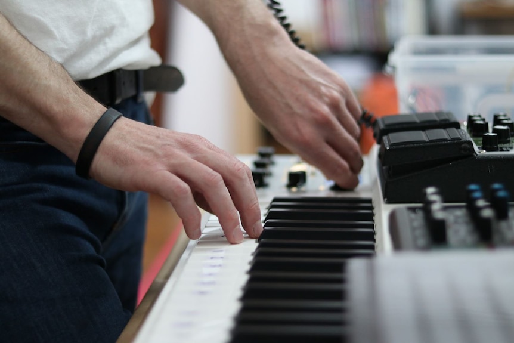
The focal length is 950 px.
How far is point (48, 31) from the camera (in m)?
0.946
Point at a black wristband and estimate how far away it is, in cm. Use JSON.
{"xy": [95, 141], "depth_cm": 86.1}
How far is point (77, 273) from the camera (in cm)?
89.9
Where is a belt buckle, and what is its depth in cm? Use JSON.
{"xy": [116, 86], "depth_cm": 104.6}
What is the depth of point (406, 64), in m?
1.300
